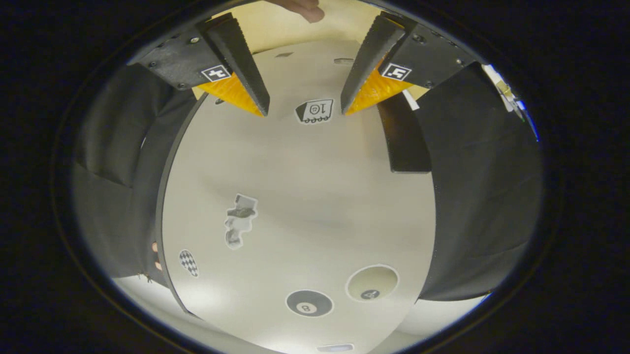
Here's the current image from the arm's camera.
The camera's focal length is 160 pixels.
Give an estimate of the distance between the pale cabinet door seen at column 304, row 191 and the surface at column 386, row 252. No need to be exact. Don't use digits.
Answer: ninety-six millimetres
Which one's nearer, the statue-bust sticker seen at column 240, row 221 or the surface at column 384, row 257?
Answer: the surface at column 384, row 257
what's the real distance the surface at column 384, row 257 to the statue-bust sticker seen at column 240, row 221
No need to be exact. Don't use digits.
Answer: one hundred thirty-eight millimetres
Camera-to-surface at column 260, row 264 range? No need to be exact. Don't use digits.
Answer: one hundred twenty-one millimetres
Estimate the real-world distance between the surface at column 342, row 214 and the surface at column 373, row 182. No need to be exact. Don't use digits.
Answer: forty-two millimetres
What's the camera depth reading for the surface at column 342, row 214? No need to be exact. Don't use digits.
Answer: one hundred twenty-eight millimetres
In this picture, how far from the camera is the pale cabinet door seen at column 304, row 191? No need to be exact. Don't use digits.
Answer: one hundred forty-one millimetres
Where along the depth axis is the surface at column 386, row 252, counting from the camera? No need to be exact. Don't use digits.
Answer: one hundred nine millimetres
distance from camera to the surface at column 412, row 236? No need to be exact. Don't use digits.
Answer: one hundred ten millimetres
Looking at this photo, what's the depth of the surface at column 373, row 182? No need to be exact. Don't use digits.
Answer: one hundred thirty-four millimetres
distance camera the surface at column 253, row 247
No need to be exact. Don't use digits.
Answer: one hundred twenty-eight millimetres
